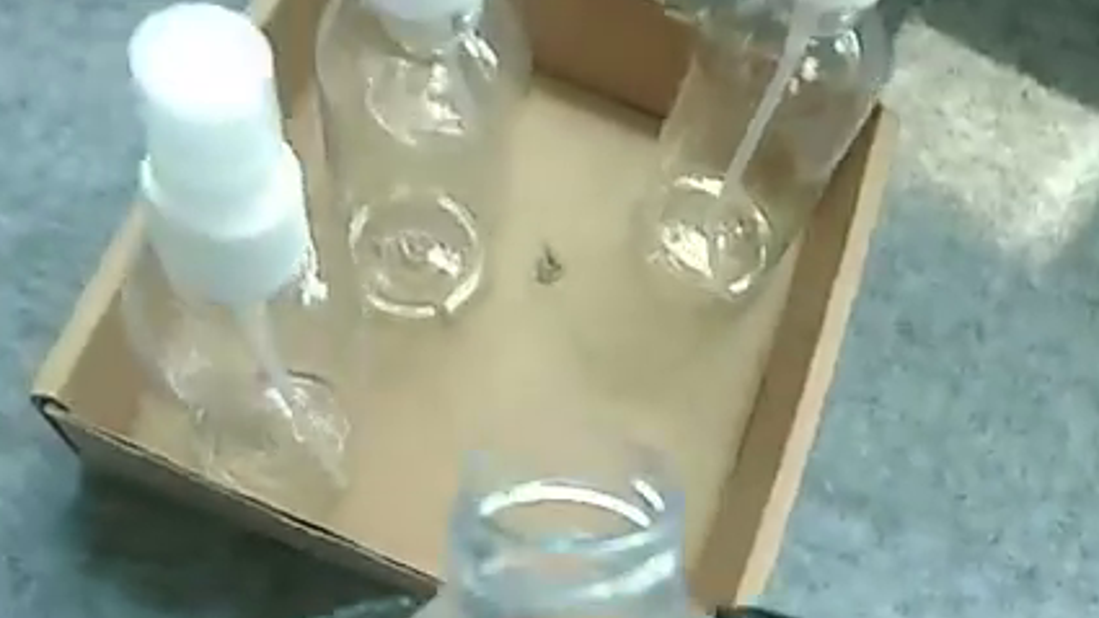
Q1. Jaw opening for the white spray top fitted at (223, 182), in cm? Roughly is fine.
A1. approx. 2 cm

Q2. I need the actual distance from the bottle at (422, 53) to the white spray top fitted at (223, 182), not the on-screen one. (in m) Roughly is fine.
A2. approx. 0.07 m

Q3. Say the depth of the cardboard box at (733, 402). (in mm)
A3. approx. 301 mm

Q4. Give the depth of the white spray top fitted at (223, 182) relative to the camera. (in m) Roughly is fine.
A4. approx. 0.16 m

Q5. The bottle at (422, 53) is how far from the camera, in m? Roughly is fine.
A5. approx. 0.21 m

